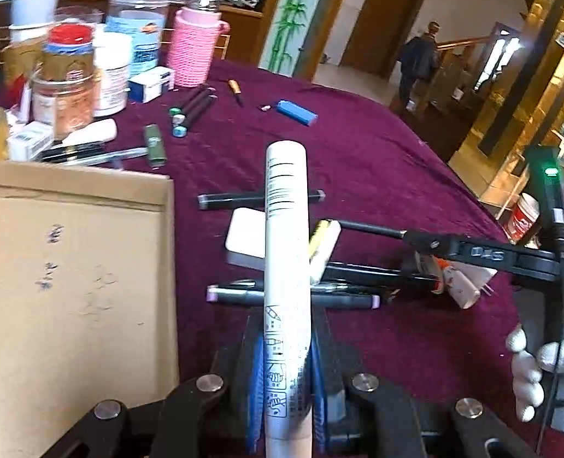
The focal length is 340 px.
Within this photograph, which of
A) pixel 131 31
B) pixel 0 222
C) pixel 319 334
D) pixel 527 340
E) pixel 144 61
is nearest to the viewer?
pixel 319 334

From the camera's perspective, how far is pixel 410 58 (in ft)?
9.092

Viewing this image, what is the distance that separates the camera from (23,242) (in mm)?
220

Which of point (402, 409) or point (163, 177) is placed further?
point (163, 177)

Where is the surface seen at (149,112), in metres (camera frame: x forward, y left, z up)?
(0.444, 0.193, 0.170)

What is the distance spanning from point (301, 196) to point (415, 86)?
364.4 cm

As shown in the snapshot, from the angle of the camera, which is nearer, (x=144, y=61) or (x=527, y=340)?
(x=527, y=340)

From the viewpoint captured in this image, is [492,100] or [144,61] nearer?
[144,61]

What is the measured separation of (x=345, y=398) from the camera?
0.249 feet

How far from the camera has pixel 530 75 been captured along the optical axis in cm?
158.4

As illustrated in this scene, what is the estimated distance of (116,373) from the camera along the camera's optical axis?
0.584 feet

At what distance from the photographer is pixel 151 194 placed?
11.24 inches

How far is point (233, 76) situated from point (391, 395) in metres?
0.697

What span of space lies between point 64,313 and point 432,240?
0.280 m

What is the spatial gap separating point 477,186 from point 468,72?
2.013 meters

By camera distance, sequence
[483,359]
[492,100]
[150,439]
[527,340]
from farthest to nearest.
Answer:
[492,100] > [483,359] > [527,340] > [150,439]

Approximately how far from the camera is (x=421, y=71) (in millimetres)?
2758

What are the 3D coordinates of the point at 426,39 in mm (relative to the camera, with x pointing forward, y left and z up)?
(2670, -1390, 1833)

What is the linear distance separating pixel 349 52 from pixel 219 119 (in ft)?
15.576

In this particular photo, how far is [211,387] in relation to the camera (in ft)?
0.254

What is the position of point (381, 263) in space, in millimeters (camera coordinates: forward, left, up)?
(348, -106, -36)

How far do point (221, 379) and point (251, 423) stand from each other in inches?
0.60

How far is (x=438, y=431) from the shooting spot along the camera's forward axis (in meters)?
0.063
